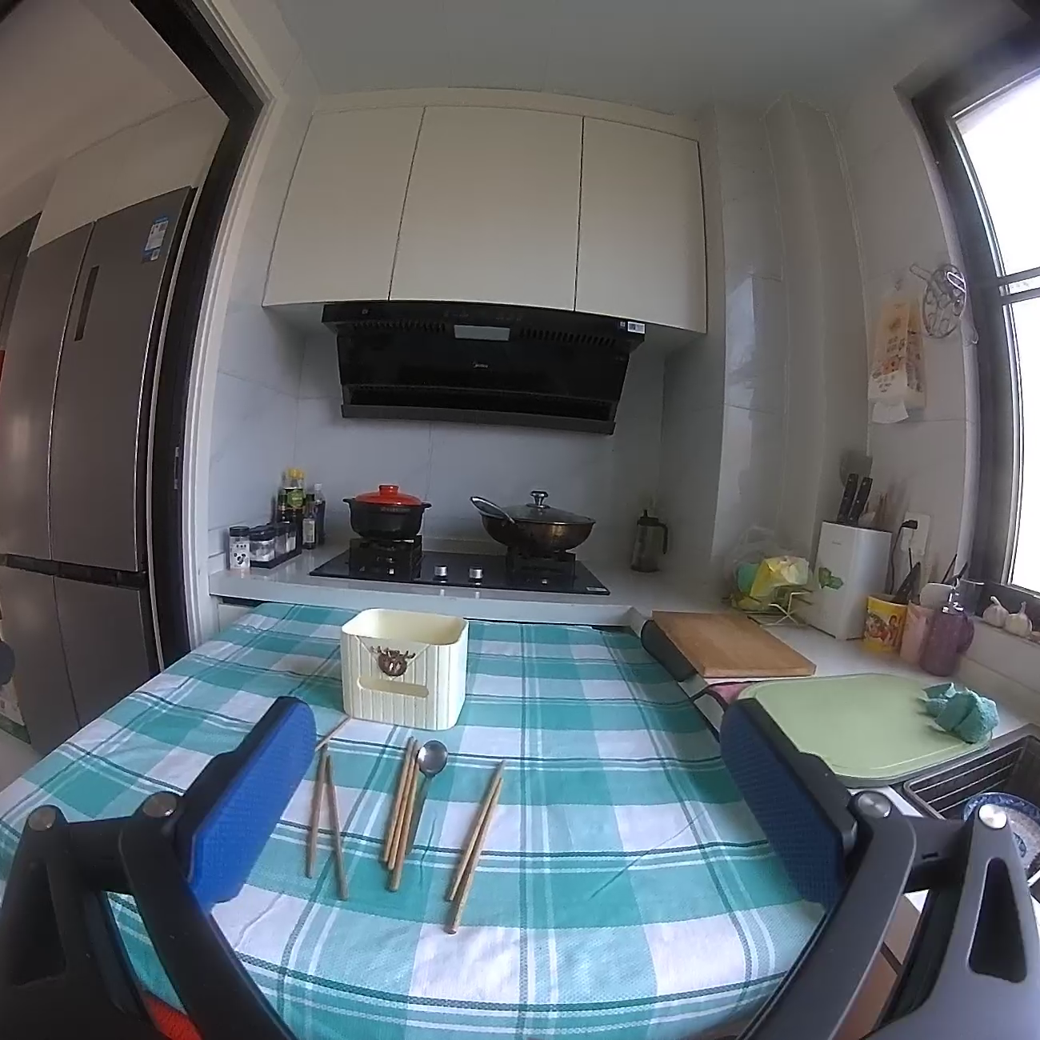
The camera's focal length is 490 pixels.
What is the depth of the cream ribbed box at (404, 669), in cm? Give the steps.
True size ≈ 16.8 cm
Edge pixels: (341, 663), (466, 675)
Size in the image = √((466 - 341)² + (675 - 663)²) = 126 px
Distance = focal length · true size / size in the image = 490 · 16.8 / 126 = 65.3 cm
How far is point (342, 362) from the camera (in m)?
1.369
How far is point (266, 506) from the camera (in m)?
1.392
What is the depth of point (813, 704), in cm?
56.9
